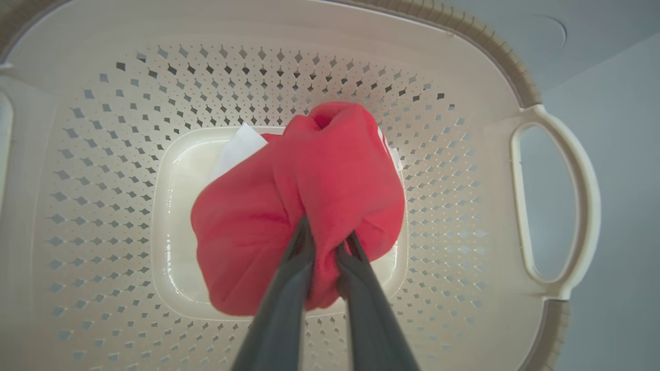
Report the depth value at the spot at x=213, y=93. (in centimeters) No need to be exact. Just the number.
21

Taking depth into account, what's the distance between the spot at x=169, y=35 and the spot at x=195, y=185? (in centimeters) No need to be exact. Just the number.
13

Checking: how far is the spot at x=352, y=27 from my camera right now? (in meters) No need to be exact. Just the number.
0.17

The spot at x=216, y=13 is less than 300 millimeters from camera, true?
Yes

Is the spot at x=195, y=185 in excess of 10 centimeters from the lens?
Yes

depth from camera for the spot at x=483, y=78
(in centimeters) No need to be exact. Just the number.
15

